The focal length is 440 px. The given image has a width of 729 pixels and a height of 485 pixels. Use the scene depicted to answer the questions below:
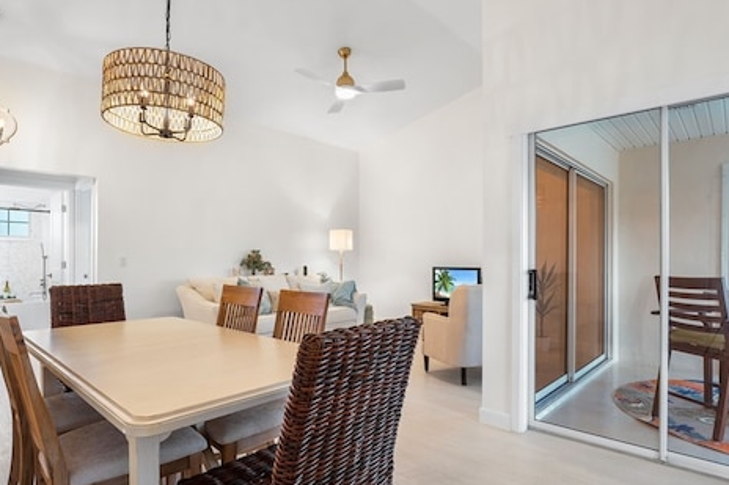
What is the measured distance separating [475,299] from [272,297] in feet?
8.03

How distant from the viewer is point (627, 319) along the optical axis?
2.80m

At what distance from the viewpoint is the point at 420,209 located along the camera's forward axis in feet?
21.5

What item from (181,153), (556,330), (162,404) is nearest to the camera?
(162,404)

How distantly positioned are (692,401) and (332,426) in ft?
8.23

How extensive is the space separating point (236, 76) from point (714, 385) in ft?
16.1

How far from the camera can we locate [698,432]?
8.07ft

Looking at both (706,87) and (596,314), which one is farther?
(596,314)

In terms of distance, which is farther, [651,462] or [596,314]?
[596,314]

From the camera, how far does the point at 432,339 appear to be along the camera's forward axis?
404cm

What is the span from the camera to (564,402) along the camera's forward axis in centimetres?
307

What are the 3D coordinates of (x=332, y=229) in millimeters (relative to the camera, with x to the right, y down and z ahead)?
(-510, -190, 6963)

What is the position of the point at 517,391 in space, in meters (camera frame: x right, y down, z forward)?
(0.99, 0.96, 2.82)

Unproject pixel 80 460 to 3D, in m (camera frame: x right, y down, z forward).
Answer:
(-0.89, 0.68, 1.35)

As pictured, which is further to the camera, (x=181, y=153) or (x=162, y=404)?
(x=181, y=153)

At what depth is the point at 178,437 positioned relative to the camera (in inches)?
61.3

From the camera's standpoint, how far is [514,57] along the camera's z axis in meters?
2.91

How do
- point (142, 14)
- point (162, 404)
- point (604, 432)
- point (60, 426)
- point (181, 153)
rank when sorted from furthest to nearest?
point (181, 153), point (142, 14), point (604, 432), point (60, 426), point (162, 404)

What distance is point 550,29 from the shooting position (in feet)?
9.04

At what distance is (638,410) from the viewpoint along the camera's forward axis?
2725 millimetres

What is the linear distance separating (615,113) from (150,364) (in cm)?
268

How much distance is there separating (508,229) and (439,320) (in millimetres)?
1348

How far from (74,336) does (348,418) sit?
5.76 ft
